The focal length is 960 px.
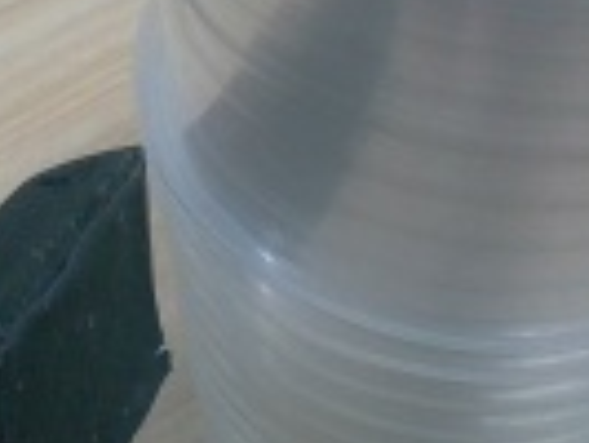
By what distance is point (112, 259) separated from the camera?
0.090 metres

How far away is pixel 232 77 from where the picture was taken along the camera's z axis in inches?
2.62

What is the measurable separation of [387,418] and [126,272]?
0.097 ft

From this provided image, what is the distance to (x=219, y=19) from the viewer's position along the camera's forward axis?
2.55 inches

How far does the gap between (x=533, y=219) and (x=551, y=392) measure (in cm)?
2.8

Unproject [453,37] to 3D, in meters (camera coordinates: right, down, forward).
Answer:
(0.009, -0.011, 0.055)

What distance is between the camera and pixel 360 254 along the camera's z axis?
6.7cm

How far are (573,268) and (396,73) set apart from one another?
2.6 cm

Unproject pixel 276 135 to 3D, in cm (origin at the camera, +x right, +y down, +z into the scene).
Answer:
(-0.1, -0.6, 6.6)

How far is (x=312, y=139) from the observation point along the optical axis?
64 millimetres

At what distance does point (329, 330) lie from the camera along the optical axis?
0.238ft

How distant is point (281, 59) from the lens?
0.062 m

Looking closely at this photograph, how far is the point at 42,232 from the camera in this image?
0.085m

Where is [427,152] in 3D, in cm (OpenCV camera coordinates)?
(0.9, -0.4, 6.1)

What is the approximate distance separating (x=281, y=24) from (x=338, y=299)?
0.021m

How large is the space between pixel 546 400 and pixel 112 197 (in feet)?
0.146

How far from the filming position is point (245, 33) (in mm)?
63

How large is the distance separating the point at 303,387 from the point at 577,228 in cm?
2.6
